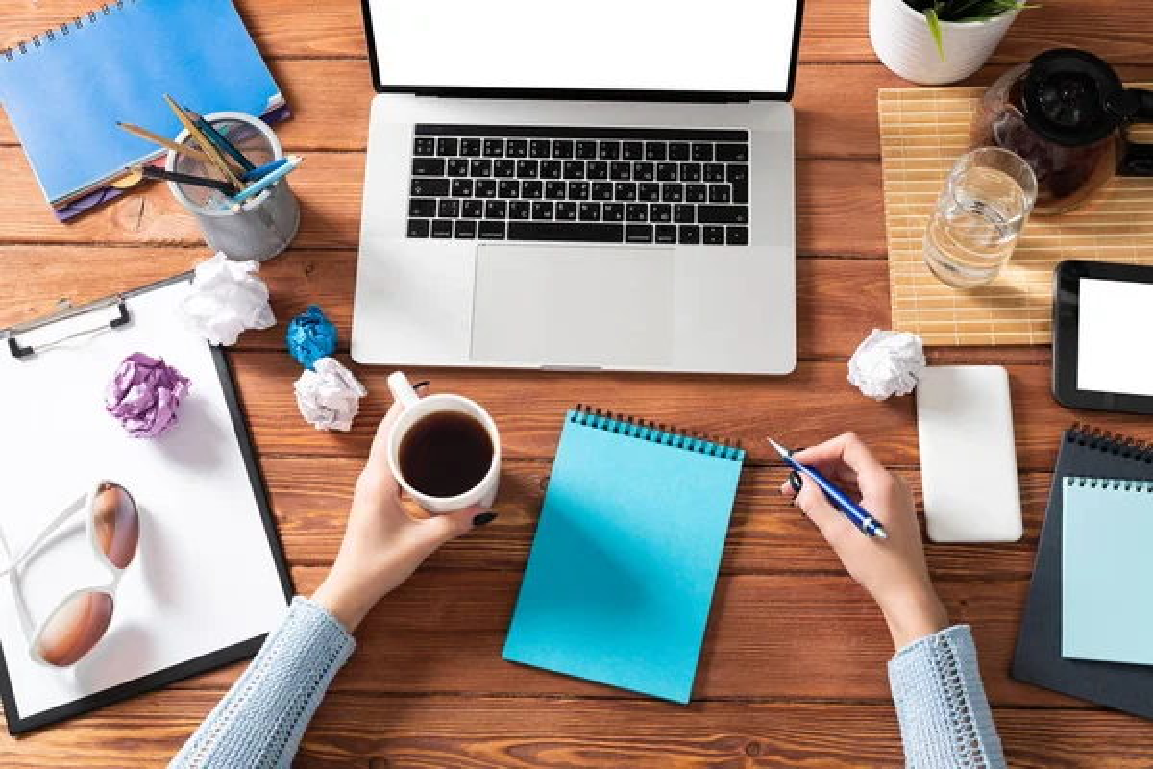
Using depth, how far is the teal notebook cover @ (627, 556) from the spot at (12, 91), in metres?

approx 0.617 m

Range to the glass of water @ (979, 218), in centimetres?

Close to 118.5 cm.

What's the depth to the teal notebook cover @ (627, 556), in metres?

About 1.143 m from the camera.

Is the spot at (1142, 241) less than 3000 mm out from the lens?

yes

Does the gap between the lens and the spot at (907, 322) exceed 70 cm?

yes

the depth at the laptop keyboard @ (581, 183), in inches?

I'd say 47.9 in.

